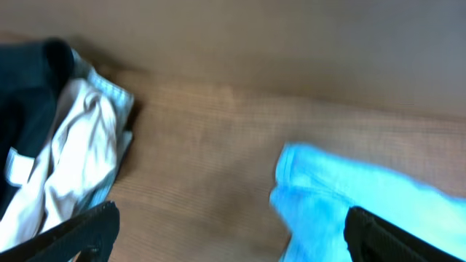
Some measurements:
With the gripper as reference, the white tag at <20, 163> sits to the left.
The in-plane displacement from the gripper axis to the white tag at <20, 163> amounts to 20.1 cm left and 5.2 cm down.
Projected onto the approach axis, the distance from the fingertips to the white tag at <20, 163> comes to 11.4 cm.
